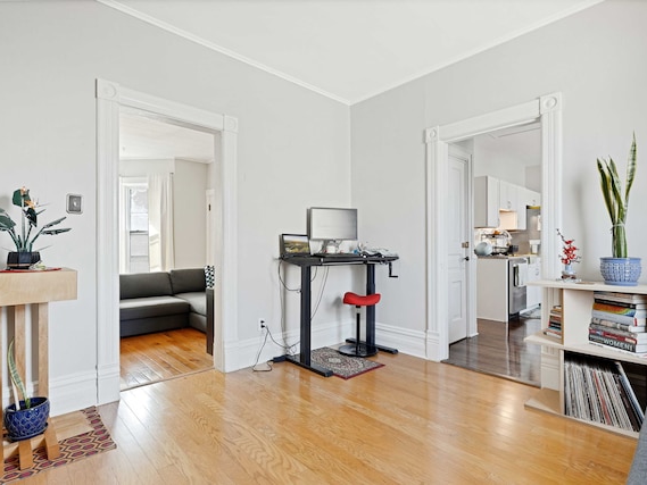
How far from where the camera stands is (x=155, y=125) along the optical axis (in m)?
4.68

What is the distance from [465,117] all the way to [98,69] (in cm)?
300

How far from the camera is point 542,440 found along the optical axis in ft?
6.99

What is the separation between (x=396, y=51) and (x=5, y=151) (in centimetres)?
305

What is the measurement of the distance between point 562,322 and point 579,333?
137 mm

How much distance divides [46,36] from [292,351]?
125 inches

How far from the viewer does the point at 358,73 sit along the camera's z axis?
370 centimetres

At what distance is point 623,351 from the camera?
7.38ft

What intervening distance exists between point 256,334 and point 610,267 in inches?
110

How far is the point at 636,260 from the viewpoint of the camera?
2263mm

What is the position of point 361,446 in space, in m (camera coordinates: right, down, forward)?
(0.21, 1.15, 2.06)

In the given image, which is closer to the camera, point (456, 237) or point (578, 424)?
point (578, 424)

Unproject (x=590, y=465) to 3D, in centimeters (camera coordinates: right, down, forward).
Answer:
(137, 114, 189)

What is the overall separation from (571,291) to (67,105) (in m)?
3.63

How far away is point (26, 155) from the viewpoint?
232 cm

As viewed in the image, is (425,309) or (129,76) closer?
(129,76)

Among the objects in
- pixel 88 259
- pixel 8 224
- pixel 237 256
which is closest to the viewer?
pixel 8 224

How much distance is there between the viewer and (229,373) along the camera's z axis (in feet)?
10.5

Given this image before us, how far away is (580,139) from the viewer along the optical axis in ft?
8.88

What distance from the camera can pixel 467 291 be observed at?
446 centimetres

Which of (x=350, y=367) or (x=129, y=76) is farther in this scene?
(x=350, y=367)

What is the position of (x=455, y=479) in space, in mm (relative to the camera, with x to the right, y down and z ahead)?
(633, 1141, 1767)

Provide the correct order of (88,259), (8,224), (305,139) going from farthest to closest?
(305,139)
(88,259)
(8,224)
